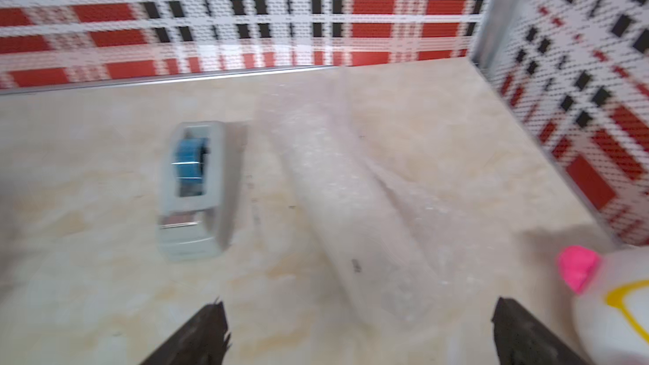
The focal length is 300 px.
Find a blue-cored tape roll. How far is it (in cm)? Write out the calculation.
Location: (189, 157)
Endpoints: (186, 181), (191, 138)
Size in pixels = √((191 − 186)² + (181 − 138)²) = 43 px
Physical size ≈ 3.9 cm
Distance = focal length × physical size / size in pixels = 300 × 3.9 / 43 = 27.2 cm
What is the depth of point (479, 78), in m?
0.476
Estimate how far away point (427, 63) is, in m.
0.492
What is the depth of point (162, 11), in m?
0.403
